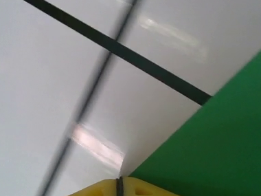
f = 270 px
how far left right up down to get on the paper seen at column 252, row 133
Answer in centimeters. right by 3.4 centimeters; up by 3.1 centimeters
